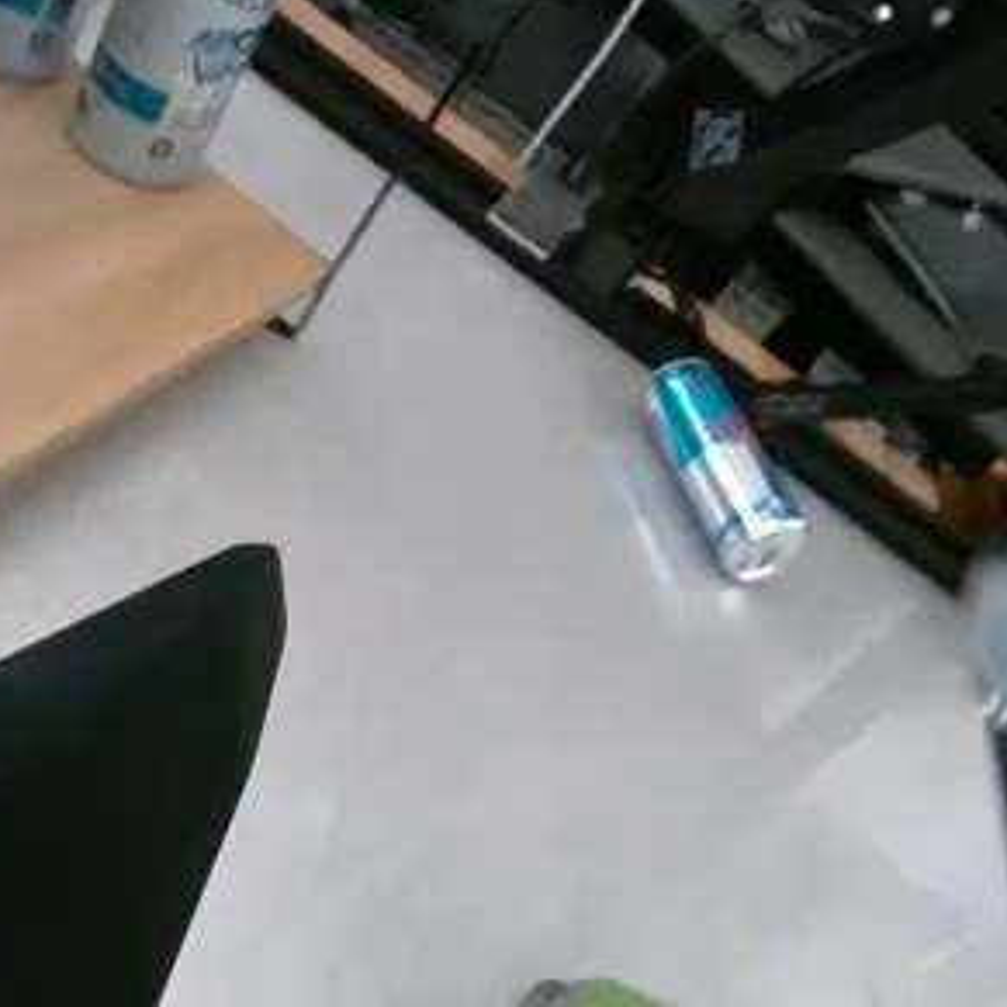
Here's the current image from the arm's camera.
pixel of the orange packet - not in frame
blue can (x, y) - (x=728, y=465)
